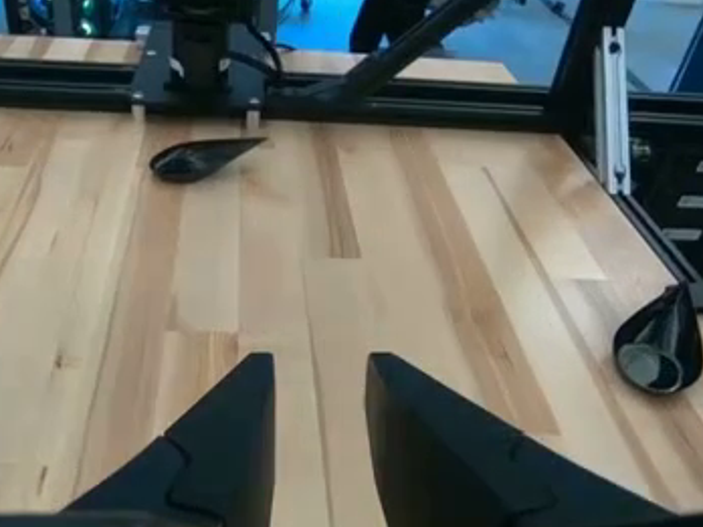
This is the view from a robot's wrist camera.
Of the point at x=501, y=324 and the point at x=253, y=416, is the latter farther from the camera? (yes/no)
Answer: no
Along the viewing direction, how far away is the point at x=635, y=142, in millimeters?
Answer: ~703 millimetres
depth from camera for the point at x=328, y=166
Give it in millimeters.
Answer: ~577 millimetres
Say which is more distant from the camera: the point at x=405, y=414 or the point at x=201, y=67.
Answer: the point at x=201, y=67
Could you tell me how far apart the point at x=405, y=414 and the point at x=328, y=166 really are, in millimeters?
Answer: ~502 millimetres
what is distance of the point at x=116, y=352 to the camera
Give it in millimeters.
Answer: ~368 millimetres
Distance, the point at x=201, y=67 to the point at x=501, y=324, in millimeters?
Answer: ~357 millimetres
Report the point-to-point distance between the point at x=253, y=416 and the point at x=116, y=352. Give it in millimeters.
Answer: ~317 millimetres
